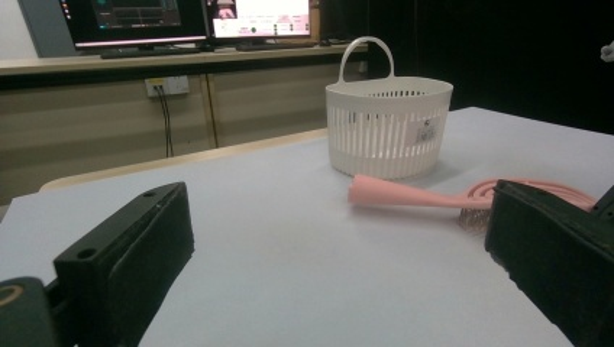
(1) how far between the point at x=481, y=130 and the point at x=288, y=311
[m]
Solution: about 0.475m
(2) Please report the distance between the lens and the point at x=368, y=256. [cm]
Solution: about 25.3cm
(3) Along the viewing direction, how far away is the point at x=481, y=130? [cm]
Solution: about 53.0cm
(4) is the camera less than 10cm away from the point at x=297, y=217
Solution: no
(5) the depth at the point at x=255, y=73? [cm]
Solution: about 150.9cm
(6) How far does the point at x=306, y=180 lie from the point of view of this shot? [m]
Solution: about 0.381m
